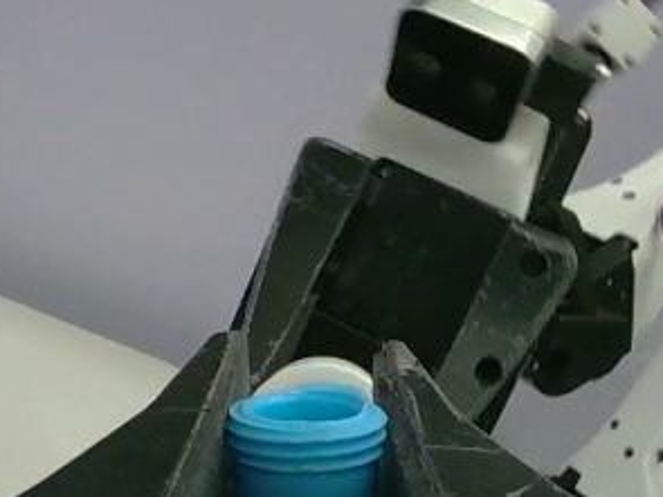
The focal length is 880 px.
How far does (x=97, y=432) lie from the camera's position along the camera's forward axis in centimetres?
74.2

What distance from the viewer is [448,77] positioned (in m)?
0.26

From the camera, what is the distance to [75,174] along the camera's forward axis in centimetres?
93.9

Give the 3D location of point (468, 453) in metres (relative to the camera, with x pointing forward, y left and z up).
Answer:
(0.095, -0.015, -0.022)

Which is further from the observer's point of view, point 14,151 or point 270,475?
point 14,151

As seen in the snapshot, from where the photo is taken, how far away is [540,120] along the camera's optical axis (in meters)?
0.28

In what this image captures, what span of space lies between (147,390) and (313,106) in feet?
1.04

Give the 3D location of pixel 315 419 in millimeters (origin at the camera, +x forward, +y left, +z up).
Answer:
(117, 2, -23)

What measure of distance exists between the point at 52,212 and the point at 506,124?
0.78 metres

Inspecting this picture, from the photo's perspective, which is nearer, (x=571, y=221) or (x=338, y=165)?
(x=338, y=165)

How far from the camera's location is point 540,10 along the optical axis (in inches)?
9.91

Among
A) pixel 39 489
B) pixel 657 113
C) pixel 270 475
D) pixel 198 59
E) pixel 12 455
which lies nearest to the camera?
pixel 39 489

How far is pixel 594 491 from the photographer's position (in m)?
0.53

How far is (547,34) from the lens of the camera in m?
0.25

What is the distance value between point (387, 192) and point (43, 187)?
0.77 m

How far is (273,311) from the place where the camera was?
0.25 m

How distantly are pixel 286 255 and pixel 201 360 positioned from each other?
0.405ft

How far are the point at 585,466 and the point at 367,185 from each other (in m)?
0.35

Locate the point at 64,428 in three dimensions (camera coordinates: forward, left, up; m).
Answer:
(0.729, 0.225, -0.151)

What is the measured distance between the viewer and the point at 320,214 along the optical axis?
10.09 inches

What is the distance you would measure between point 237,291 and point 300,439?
2.707ft

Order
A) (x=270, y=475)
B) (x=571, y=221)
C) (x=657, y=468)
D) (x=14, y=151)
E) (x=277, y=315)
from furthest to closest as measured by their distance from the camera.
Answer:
1. (x=14, y=151)
2. (x=657, y=468)
3. (x=571, y=221)
4. (x=277, y=315)
5. (x=270, y=475)

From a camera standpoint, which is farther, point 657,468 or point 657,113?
point 657,113
